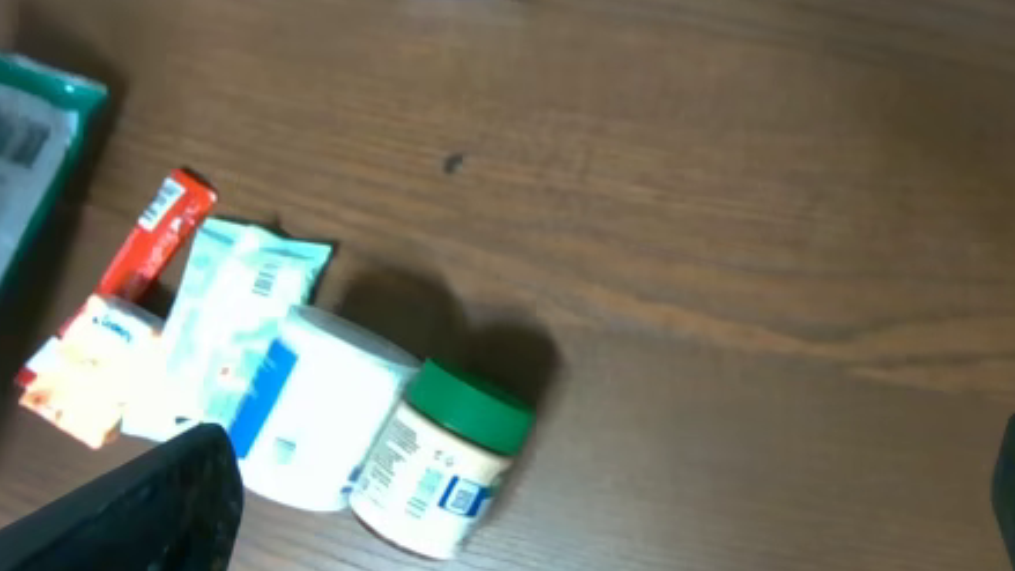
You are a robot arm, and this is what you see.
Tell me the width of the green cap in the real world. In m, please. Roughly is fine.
0.03 metres
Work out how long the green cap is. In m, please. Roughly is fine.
0.06 metres
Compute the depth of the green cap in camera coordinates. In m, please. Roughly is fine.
0.37 metres
